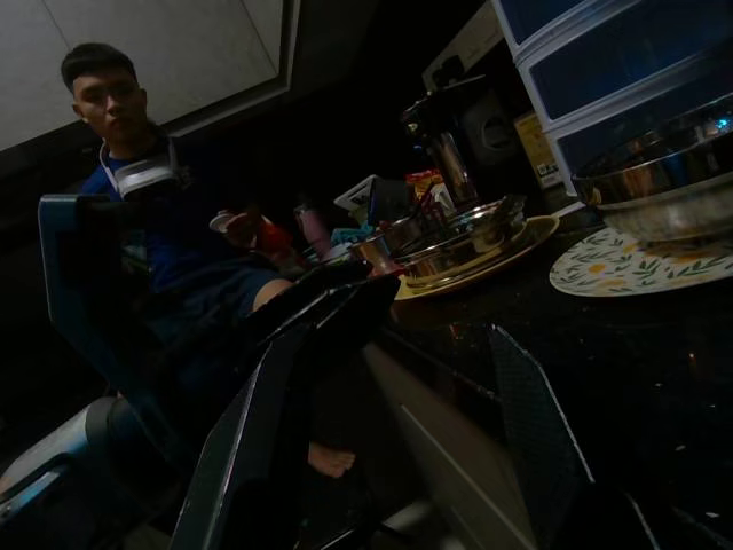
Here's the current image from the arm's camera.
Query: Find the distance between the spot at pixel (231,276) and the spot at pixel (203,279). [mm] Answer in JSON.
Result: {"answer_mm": 72}
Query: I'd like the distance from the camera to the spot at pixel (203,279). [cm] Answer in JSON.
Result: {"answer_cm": 120.2}
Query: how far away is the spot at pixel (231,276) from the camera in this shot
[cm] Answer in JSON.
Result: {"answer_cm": 121.6}
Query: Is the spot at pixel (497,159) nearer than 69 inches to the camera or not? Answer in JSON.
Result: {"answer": true}
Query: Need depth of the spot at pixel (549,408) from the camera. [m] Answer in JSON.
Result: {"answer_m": 0.079}
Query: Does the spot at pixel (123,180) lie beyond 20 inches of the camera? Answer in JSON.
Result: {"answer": true}
